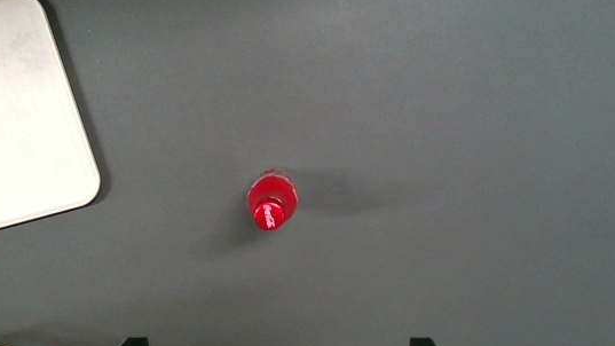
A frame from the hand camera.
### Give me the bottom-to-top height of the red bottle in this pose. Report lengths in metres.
0.18 meters

